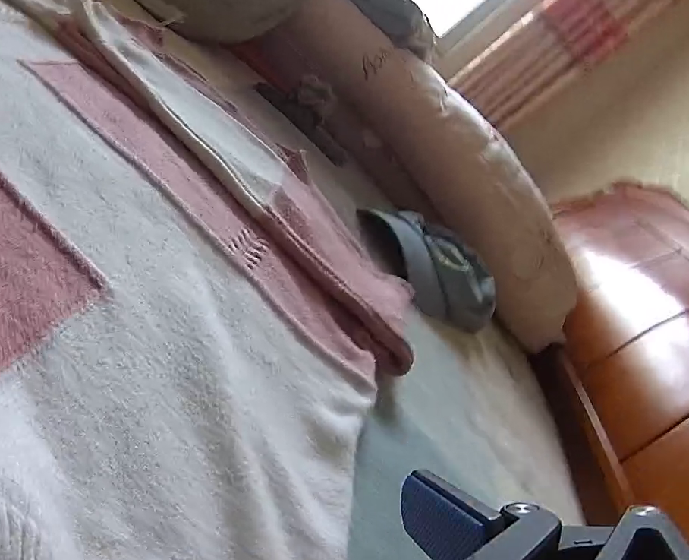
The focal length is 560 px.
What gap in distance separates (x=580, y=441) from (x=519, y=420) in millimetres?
249

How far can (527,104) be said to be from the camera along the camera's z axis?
2.41 meters

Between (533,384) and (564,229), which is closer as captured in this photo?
(533,384)

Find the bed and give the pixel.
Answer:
(455, 412)

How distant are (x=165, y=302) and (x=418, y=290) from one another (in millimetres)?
420

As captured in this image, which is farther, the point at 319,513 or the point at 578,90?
the point at 578,90

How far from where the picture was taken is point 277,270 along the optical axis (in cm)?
34.2

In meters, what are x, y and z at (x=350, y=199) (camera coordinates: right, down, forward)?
(0.010, -0.099, 0.694)

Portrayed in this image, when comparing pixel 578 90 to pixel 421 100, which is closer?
pixel 421 100

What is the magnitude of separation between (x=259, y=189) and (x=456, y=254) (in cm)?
39.9

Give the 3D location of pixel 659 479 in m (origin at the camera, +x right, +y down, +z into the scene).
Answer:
(0.474, 0.263, 0.694)

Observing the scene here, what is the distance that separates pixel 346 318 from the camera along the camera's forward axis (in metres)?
0.37

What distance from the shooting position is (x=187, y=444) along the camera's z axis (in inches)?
7.30

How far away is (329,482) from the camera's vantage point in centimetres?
23.8

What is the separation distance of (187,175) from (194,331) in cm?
13.8

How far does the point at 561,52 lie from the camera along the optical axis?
7.561ft

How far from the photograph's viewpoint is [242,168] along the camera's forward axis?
38.7cm

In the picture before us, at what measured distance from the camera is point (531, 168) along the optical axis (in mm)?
2549
